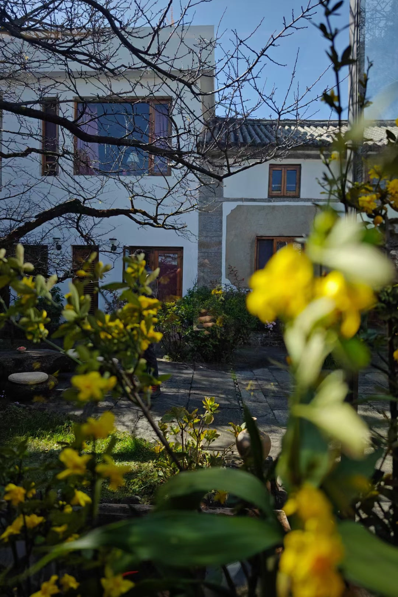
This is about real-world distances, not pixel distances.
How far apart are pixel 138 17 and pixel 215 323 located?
177 inches

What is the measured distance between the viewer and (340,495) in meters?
0.40

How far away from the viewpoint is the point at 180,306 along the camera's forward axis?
7535 millimetres

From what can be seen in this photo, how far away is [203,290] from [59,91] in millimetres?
4734

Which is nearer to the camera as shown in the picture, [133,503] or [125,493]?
[133,503]

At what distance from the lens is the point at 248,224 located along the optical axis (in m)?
8.77

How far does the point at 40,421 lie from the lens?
366 centimetres

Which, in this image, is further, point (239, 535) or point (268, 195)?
point (268, 195)

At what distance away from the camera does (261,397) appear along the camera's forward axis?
15.2 feet

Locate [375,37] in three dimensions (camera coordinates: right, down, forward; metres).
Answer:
(0.74, -1.09, 1.75)

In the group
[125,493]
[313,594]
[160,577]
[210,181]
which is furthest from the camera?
[210,181]

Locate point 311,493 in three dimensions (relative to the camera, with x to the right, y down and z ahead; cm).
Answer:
(9, 15, 33)

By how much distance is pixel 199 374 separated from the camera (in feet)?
19.0

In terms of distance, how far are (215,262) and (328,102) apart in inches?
312

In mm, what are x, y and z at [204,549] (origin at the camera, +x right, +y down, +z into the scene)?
(5, 208, 348)

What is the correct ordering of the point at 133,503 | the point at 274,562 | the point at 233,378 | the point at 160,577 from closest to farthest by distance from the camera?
the point at 274,562 < the point at 160,577 < the point at 133,503 < the point at 233,378

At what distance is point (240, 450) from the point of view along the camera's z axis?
2.26m

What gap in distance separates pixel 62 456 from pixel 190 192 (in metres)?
6.31

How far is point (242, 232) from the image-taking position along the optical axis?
8.77 metres

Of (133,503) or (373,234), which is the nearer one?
(373,234)

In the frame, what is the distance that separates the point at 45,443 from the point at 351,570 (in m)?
3.24

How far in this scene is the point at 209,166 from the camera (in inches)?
318

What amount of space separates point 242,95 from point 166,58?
6222 millimetres
